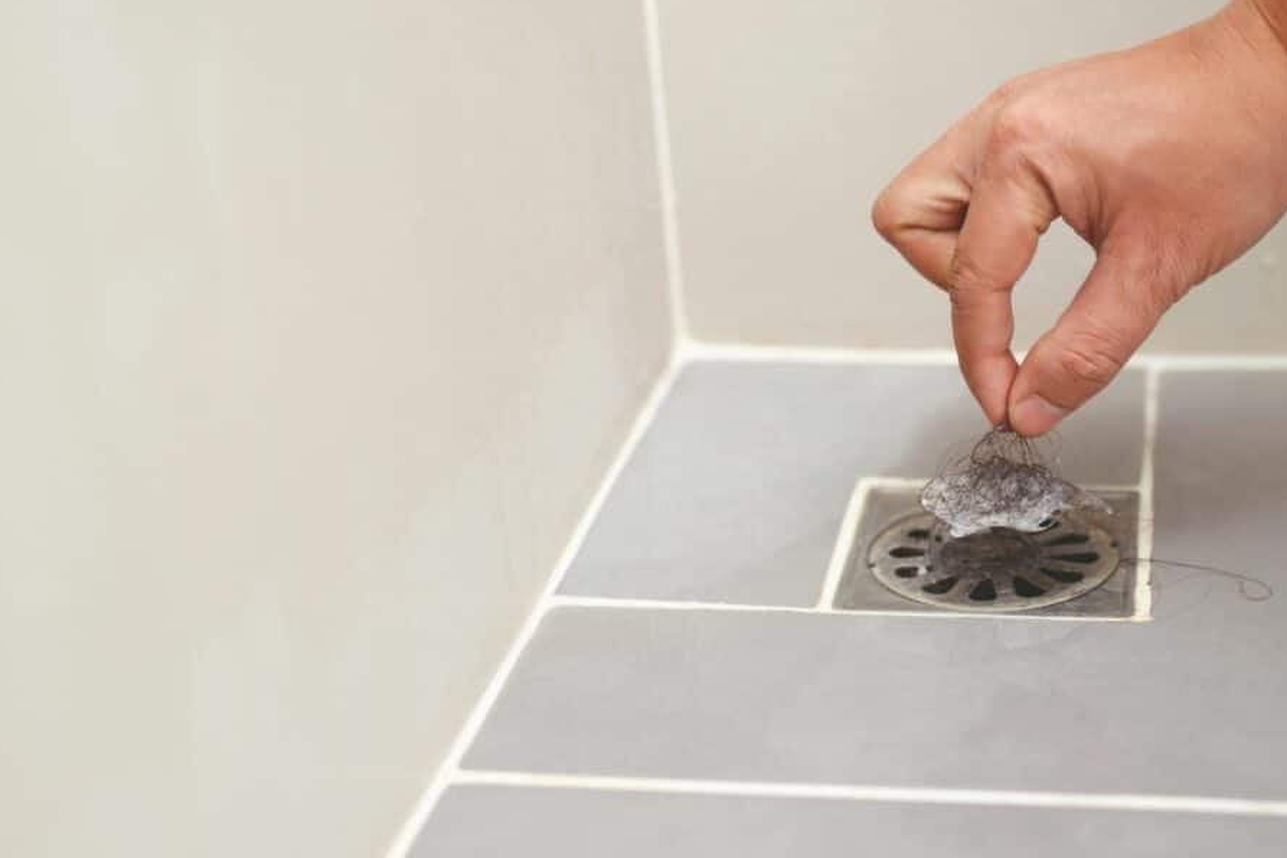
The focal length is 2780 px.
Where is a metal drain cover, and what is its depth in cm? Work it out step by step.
Pixel: (990, 564)
Edge pixels: (866, 561), (1114, 564)
Size in the image = sqrt((1114 - 866)^2 + (564 - 561)^2) = 248 px
True size: about 7.9 cm
Distance from the camera = focal length * true size / size in the image = 2780 * 7.9 / 248 = 88.6 cm
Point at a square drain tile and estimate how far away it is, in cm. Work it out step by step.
Pixel: (1074, 558)
Edge pixels: (838, 547), (1145, 570)
Size in the image = sqrt((1145 - 838)^2 + (570 - 547)^2) = 308 px
True size: about 9.8 cm
Distance from the camera = focal length * true size / size in the image = 2780 * 9.8 / 308 = 88.5 cm
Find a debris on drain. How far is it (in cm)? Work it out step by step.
Pixel: (1003, 489)
Edge pixels: (921, 489), (1109, 506)
Size in the image = sqrt((1109 - 921)^2 + (506 - 489)^2) = 189 px
True size: about 6.0 cm
Distance from the camera = focal length * true size / size in the image = 2780 * 6.0 / 189 = 88.3 cm
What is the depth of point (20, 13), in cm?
62.0
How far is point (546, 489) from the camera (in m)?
0.892
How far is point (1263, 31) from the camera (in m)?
0.785
